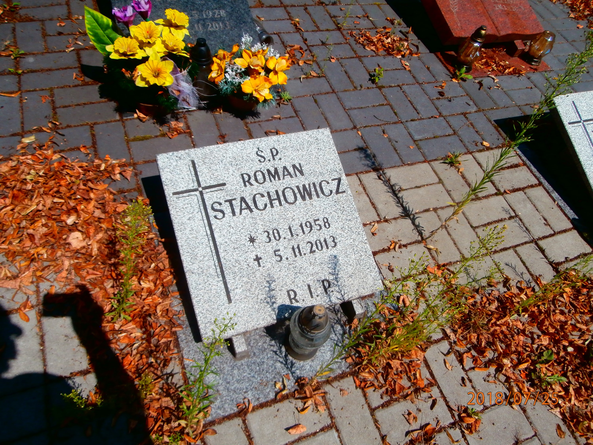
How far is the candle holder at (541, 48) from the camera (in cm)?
207.1
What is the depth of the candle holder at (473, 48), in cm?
190.5
